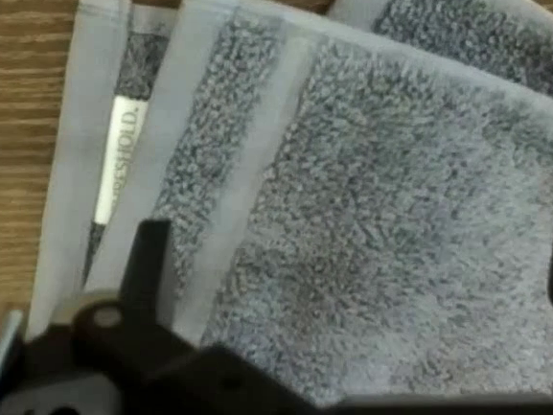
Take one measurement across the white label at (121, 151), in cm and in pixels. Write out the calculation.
Physical size ≈ 4.2 cm
Opposite edges: (110, 216), (131, 99)
Apparent size = √((131 - 110)² + (216 - 99)²) = 119 px
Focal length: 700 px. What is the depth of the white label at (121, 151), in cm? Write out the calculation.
Depth = focal length · physical size / apparent size = 700 · 4.2 / 119 = 24.7 cm
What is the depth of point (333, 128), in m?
0.236
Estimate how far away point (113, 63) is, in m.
0.227
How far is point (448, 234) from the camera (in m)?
0.259
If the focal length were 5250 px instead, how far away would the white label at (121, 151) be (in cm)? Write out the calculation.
Depth = focal length · physical size / apparent size = 5250 · 4.2 / 119 = 185.3 cm
